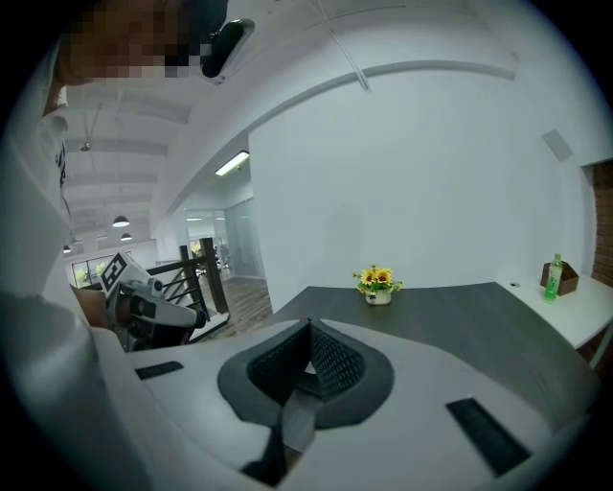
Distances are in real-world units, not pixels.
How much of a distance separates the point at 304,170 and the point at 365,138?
415 millimetres

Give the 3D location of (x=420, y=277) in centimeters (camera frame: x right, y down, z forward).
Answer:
(60.1, 17.5, 66.7)

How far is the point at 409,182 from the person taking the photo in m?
0.624

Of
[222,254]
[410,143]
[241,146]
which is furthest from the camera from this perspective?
[222,254]

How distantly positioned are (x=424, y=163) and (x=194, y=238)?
4.576 meters

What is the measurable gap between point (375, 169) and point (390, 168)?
76 mm

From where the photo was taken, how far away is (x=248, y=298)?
251.4 cm

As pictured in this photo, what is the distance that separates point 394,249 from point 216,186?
4.462 m

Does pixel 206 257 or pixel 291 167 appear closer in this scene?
pixel 291 167

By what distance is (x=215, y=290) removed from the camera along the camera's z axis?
1.757 meters

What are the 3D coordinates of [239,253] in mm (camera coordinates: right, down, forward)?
(-1932, 234, 3845)

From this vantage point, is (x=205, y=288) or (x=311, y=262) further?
(x=205, y=288)

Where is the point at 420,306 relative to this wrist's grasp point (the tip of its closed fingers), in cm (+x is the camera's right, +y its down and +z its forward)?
(49.7, 21.7, 41.6)

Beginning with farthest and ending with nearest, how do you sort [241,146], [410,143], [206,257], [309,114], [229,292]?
[229,292] → [206,257] → [241,146] → [309,114] → [410,143]

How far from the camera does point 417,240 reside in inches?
25.71

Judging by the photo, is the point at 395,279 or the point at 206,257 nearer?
the point at 395,279

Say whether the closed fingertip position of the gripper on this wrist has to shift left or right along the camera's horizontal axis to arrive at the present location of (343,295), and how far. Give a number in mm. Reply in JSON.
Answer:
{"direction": "right", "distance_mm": 199}

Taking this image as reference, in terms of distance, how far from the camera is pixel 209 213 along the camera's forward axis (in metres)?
3.610

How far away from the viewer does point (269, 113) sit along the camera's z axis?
0.873m

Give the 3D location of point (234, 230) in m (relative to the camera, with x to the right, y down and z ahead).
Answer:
(-2.094, -0.411, 3.803)

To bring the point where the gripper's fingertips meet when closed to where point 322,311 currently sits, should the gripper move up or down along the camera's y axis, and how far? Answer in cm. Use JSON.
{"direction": "down", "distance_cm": 25.9}

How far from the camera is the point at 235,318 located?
185.6 centimetres

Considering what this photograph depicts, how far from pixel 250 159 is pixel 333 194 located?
0.800 m

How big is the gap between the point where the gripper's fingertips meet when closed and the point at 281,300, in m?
1.133

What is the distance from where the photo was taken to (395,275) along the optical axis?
2.396 ft

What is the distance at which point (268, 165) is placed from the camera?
993mm

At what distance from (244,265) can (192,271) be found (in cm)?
233.3
